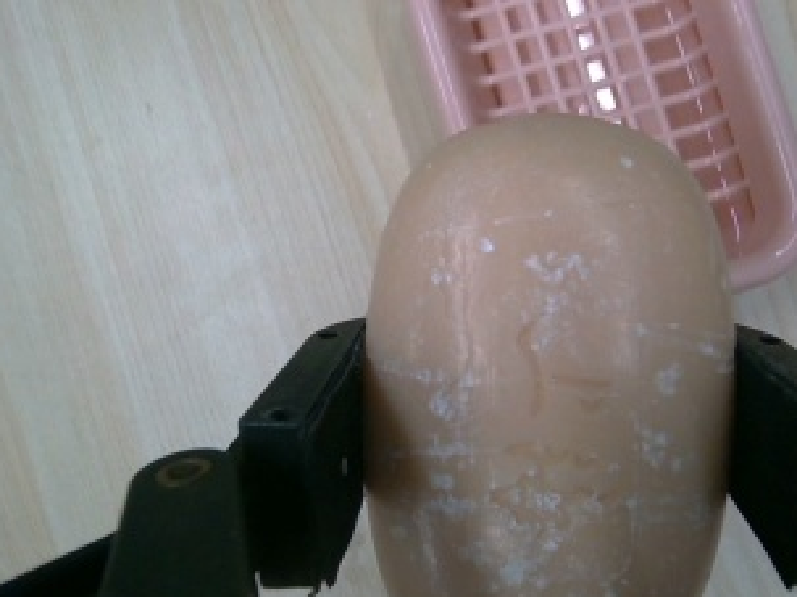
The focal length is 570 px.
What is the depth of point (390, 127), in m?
0.172
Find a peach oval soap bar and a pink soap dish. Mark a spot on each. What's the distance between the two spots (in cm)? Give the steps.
Peach oval soap bar: at (548, 369), depth ≈ 7.1 cm
Pink soap dish: at (653, 64), depth ≈ 15.2 cm
Offset across the image ≈ 8.3 cm
Depth offset = 15.2 - 7.1 = 8.1 cm
Straight-line distance = √(offset across the image² + depth offset²) = √(8.3² + 8.1²) = 11.6 cm
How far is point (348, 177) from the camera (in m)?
0.171
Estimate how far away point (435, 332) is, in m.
0.074
